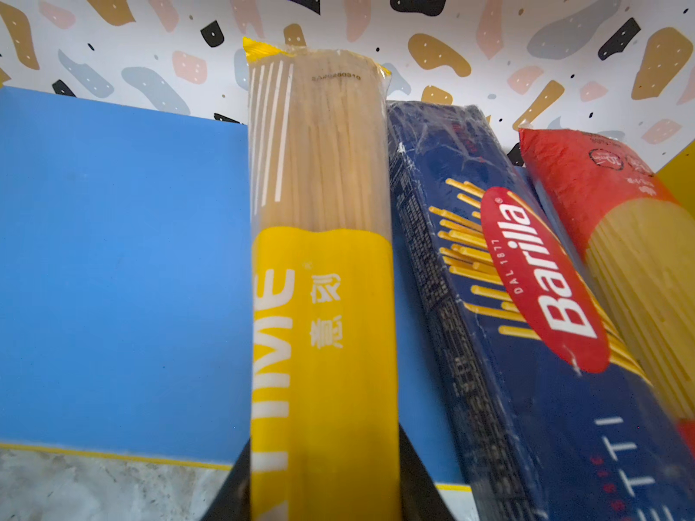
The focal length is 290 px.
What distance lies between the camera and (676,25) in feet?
0.897

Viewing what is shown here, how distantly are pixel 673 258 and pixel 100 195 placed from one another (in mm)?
309

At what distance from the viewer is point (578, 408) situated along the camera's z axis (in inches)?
3.81

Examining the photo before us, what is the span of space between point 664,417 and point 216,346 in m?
0.165

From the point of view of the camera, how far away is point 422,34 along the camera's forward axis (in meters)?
0.274

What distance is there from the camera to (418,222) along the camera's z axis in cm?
15.0

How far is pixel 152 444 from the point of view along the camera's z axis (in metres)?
0.103

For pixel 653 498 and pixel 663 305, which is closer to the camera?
pixel 653 498

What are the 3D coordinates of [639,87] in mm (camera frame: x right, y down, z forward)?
(285, -158, 309)

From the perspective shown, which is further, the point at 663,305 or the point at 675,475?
the point at 663,305

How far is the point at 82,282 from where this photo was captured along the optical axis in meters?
0.132

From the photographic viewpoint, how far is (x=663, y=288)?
0.491ft

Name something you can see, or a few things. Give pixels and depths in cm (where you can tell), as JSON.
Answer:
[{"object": "blue Barilla box", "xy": [509, 324], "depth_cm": 11.4}, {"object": "yellow-ended clear spaghetti pack", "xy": [319, 203]}]

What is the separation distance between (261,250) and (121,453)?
9.6 centimetres

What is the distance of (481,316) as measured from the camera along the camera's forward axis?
118 millimetres

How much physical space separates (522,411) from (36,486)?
0.314 meters

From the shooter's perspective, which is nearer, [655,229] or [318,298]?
[318,298]

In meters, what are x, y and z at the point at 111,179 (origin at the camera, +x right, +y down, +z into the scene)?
(-0.141, -0.045, 0.169)
